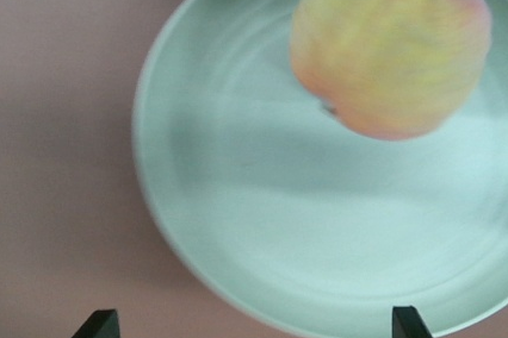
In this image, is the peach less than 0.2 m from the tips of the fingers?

Yes.

